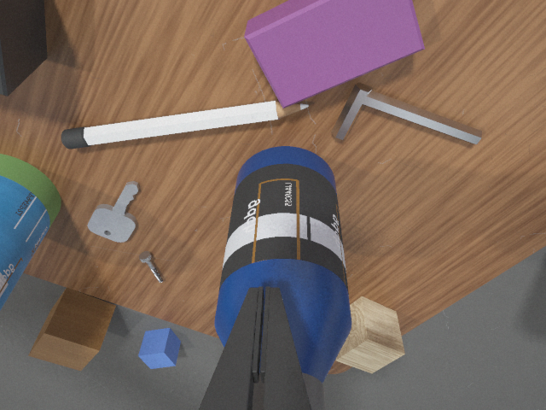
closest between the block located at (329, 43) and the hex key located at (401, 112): The block.
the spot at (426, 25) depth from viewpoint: 17.3 centimetres.
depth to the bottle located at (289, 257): 16.1 centimetres.
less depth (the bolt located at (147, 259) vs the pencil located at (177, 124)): The pencil.
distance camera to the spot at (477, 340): 33.6 centimetres.
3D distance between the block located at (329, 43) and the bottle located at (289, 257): 8.2 centimetres.
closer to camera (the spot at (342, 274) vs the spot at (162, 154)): The spot at (342, 274).
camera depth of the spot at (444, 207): 24.0 centimetres.
